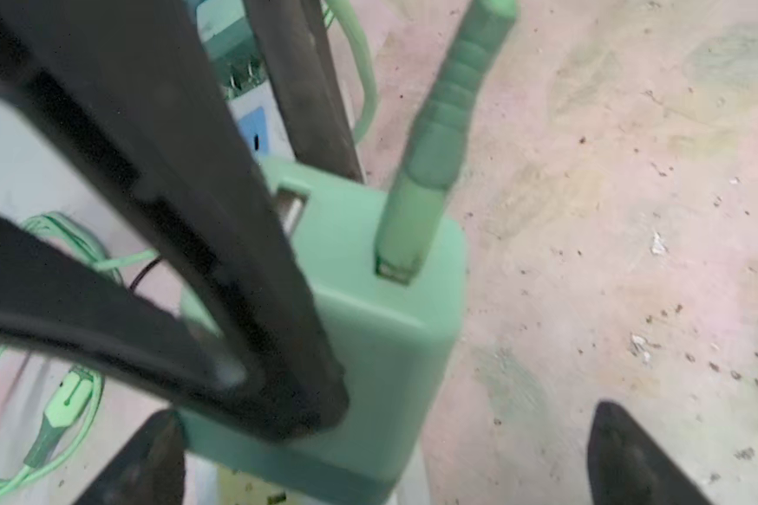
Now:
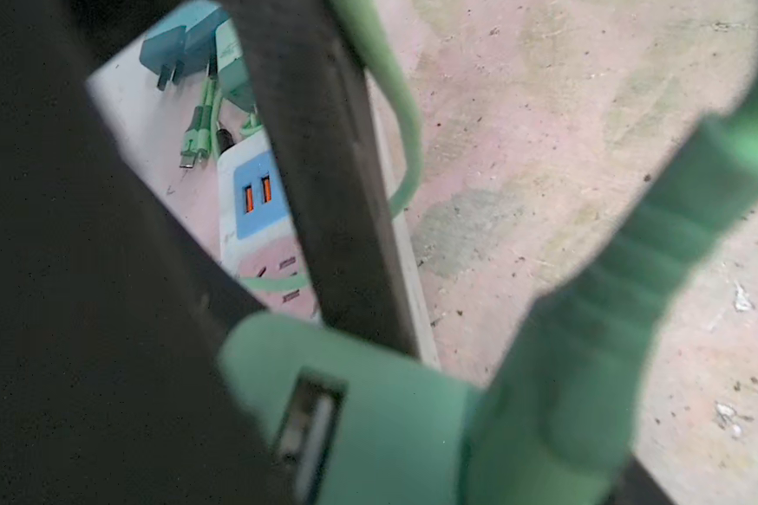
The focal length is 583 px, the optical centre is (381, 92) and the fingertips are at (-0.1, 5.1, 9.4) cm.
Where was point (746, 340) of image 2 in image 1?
[659, 279]
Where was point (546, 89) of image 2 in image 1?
[499, 63]
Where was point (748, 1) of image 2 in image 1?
out of view
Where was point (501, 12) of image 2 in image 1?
out of view
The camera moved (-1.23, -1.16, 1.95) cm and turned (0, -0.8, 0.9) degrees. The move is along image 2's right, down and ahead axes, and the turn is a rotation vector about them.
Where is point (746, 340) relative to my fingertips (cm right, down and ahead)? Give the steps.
In image 1: (659, 279)
Lens distortion: small
With the camera's turn undone = (659, 279) rotated by (0, 0.8, -0.9) degrees = (672, 276)
Parallax in x = 672 - 746 = -74 px
Pixels from centre = 672 - 381 = 291 px
Depth = (focal length × move right - pixels from centre × move ahead) / parallax = (583 × (-1.23) - 291 × 1.95) / (-74) = (-717.09 - 567.45) / (-74) = -1284.54 / (-74) = 17.4 cm
Right of the camera ≈ 11.0 cm
Down from the camera ≈ 6.9 cm
Offset = (right, down, depth) - fingertips = (11.0, 6.9, 17.4) - (-0.1, 5.1, 9.4) = (11.1, 1.8, 8.0) cm
Between the fingers? no
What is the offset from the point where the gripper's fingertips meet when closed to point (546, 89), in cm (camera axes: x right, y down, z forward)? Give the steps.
In image 1: (499, 63)
Lens distortion: small
With the camera's turn undone = (499, 63) rotated by (0, 0.8, -0.9) degrees = (507, 61)
Parallax in x = 507 - 546 = -39 px
Pixels from centre = 507 - 381 = 126 px
Depth = (focal length × move right - pixels from centre × move ahead) / parallax = (583 × (-1.23) - 126 × 1.95) / (-39) = (-717.09 - 245.7) / (-39) = -962.79 / (-39) = 24.7 cm
Right of the camera = (x - centre x) × depth / focal length = (546 - 381) × 24.7 / 583 = 7.0 cm
Down from the camera = (y - centre y) × depth / focal length = (89 - 92) × 24.7 / 583 = -0.1 cm
Offset = (right, down, depth) - fingertips = (7.0, -0.1, 24.7) - (-0.1, 5.1, 9.4) = (7.1, -5.2, 15.3) cm
Between the fingers? no
